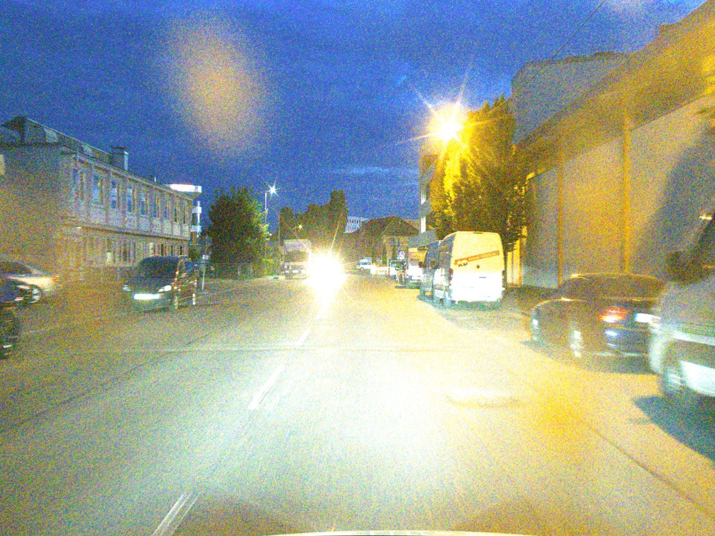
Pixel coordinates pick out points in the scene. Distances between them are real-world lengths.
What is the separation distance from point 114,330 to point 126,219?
31223 millimetres

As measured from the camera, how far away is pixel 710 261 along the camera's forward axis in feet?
25.4

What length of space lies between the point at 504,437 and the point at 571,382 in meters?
3.30

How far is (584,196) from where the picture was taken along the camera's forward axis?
30.5 metres

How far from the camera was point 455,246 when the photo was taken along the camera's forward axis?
24711 millimetres

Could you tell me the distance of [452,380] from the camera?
9332 millimetres

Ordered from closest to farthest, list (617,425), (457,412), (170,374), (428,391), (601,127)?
(617,425) → (457,412) → (428,391) → (170,374) → (601,127)

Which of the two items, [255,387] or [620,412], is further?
[255,387]

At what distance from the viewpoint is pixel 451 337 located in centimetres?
1519

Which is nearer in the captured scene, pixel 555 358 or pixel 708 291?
pixel 708 291

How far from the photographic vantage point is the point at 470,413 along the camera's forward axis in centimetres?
731

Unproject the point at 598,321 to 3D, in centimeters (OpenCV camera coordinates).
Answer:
(362, 77, 1078)

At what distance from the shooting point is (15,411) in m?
7.61

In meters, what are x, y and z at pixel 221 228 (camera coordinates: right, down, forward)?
(-14.08, -3.95, 74.96)

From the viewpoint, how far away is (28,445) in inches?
239

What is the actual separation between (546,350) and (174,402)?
23.9 ft

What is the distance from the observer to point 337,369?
10103 mm

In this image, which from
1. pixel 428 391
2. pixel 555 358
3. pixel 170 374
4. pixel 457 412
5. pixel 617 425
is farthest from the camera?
pixel 555 358

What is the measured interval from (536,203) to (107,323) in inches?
1023

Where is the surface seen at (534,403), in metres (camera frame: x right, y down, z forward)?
(1.93, 1.40, 7.81)

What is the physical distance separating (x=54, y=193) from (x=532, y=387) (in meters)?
33.3

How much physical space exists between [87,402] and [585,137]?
1187 inches

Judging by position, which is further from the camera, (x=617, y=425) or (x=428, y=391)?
(x=428, y=391)
